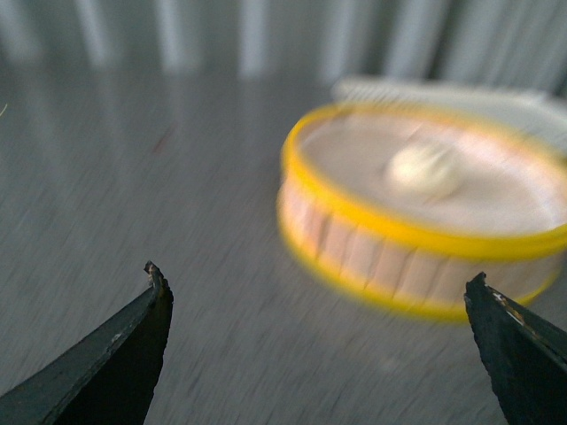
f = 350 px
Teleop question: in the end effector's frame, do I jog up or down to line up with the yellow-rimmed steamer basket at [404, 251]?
Move down.
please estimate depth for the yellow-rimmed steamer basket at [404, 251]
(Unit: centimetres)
Depth: 19.5 centimeters.
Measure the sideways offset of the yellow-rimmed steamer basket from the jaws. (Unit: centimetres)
Best guess: 5.8 centimeters right.
